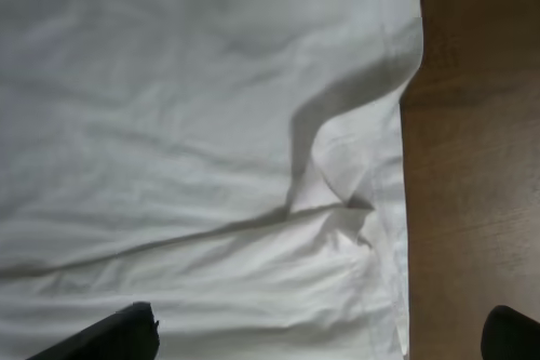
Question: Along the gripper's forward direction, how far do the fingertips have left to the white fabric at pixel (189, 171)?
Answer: 5.7 in

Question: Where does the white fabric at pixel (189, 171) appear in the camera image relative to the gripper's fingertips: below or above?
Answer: above

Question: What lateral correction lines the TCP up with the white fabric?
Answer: 3.5 in left

